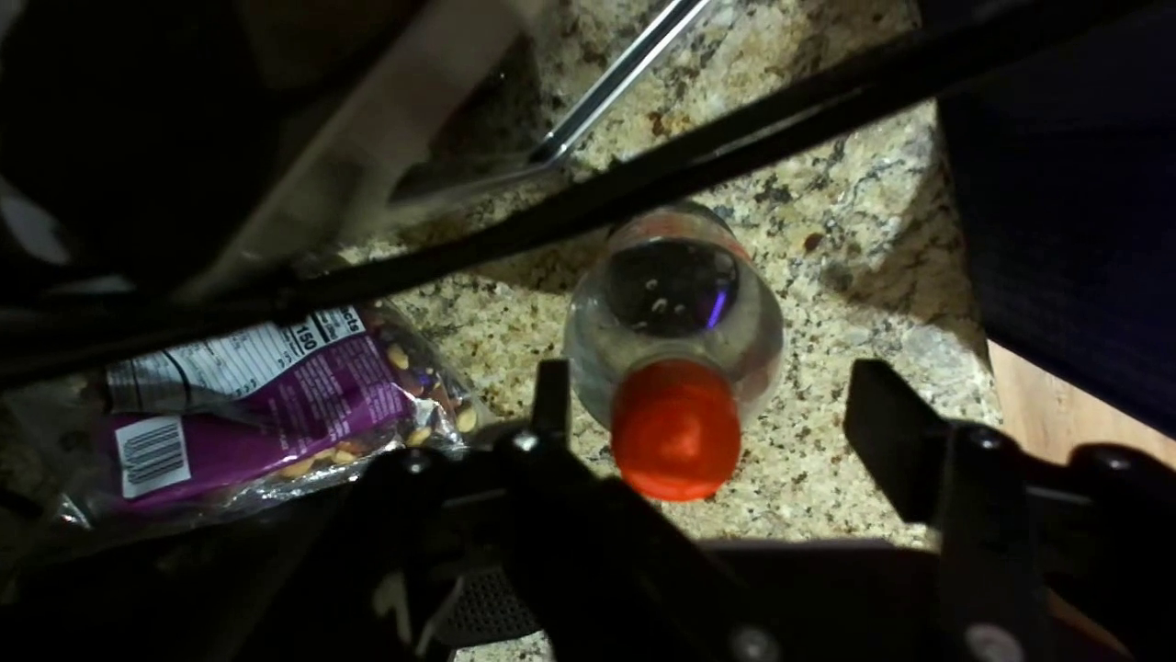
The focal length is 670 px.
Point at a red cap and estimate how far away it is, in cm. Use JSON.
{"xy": [675, 429], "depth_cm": 14.3}
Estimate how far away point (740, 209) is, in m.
0.36
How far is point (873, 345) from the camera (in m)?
0.37
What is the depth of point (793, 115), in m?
0.10
